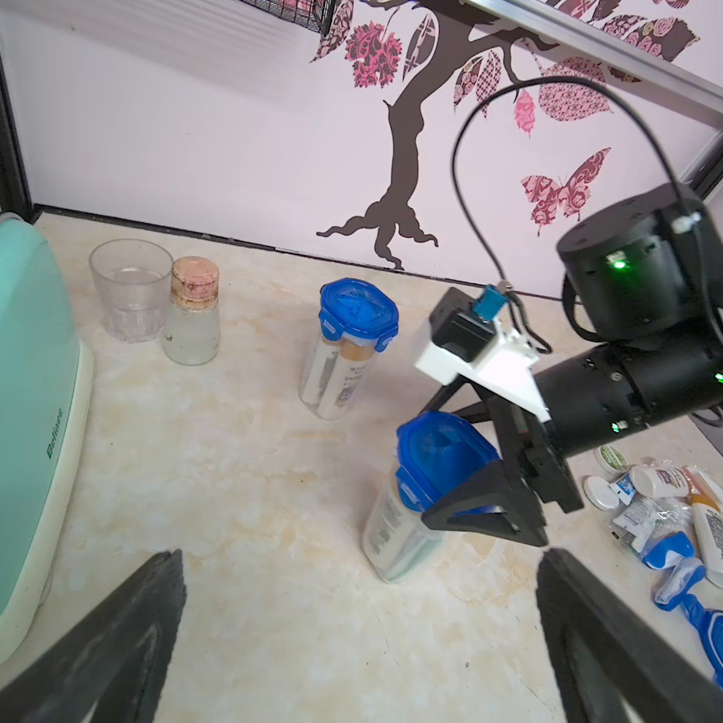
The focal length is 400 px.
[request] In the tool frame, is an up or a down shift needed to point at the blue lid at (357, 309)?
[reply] down
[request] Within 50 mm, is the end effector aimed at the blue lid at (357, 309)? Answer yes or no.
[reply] No
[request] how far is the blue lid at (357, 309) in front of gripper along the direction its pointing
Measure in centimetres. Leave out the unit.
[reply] 32.8
